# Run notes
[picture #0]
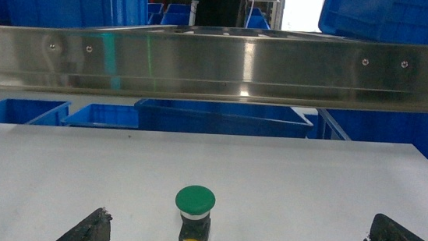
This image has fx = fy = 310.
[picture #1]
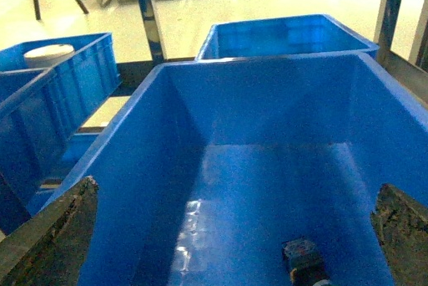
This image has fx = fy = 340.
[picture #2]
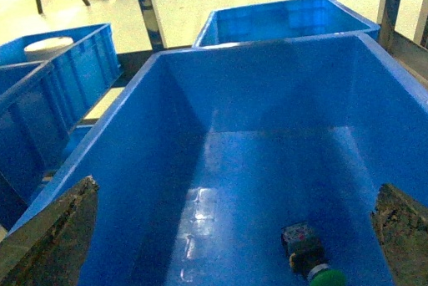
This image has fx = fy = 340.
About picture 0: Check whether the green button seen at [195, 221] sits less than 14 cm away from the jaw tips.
Nope.
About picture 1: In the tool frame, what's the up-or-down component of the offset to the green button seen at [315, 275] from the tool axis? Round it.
Approximately 25 cm down.
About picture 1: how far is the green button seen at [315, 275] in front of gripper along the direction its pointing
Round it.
Looks like 14 cm.
